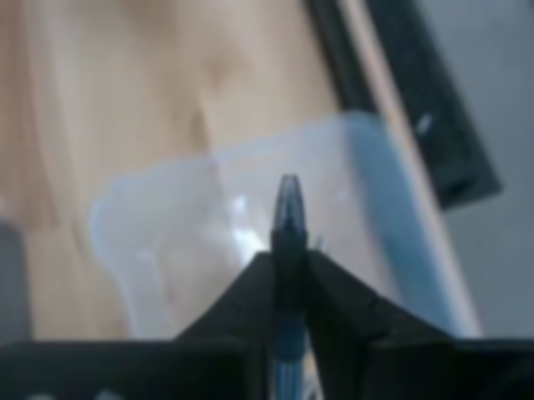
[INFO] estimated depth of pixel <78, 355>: 3.5 cm
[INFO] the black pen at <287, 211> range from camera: 10.3 cm
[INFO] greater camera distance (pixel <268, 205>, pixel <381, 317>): pixel <268, 205>
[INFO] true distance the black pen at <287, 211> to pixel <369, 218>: 16.7 cm
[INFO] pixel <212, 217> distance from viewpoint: 24.0 cm
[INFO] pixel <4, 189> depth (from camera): 22.5 cm
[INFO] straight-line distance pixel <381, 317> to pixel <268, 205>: 18.3 cm
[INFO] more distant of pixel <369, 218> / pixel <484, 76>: pixel <484, 76>
